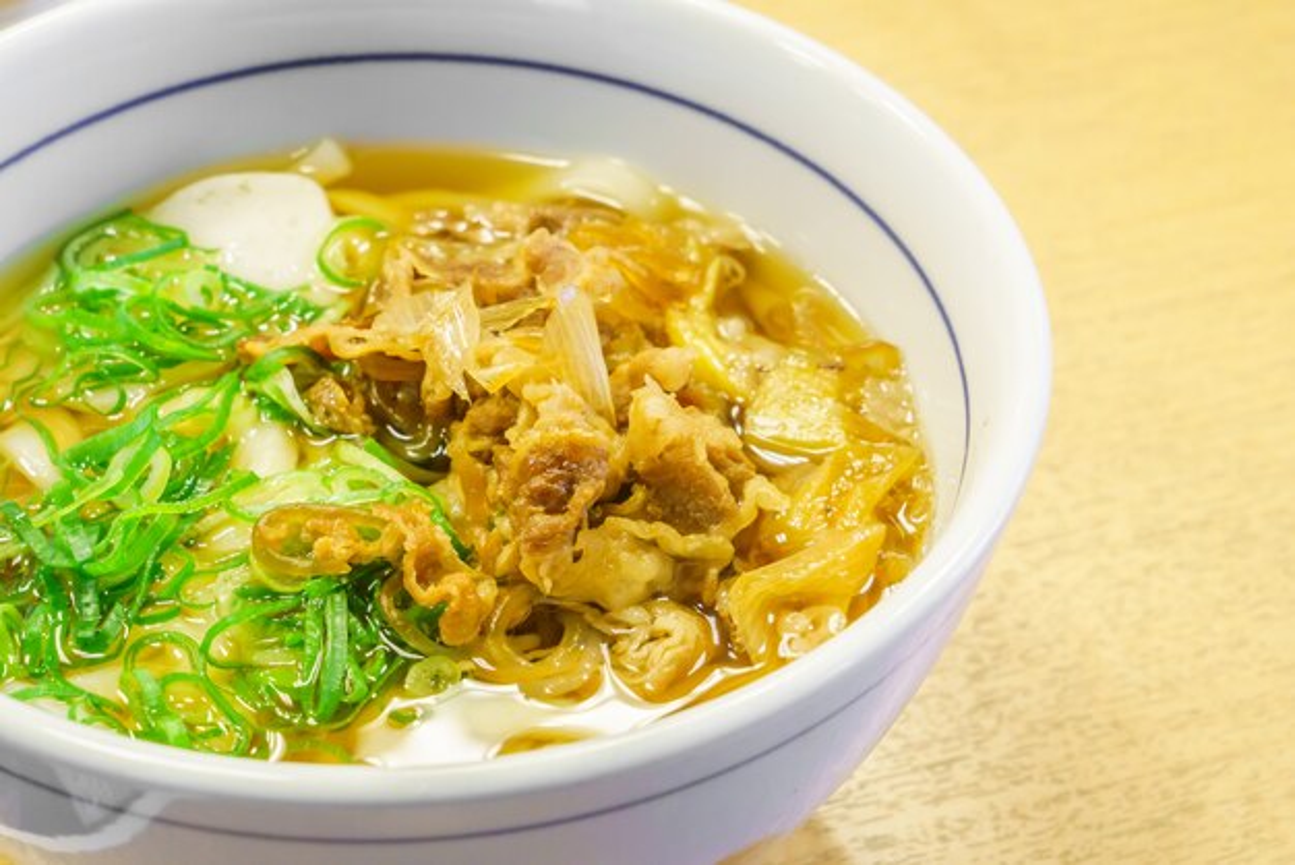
Prompt: Depth of the onion slice at pixel x=580, y=348 from the viewer, in m? Leave out the unit.
Response: 0.364

